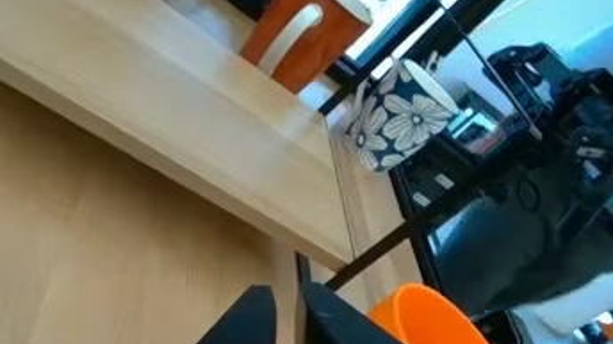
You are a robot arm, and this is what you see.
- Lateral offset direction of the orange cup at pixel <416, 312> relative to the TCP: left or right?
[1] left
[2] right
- [2]
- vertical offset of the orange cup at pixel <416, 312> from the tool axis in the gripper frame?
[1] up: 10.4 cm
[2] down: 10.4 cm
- [2]
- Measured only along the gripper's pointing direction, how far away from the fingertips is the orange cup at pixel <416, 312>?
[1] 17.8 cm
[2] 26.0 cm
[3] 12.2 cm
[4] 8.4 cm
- [1]
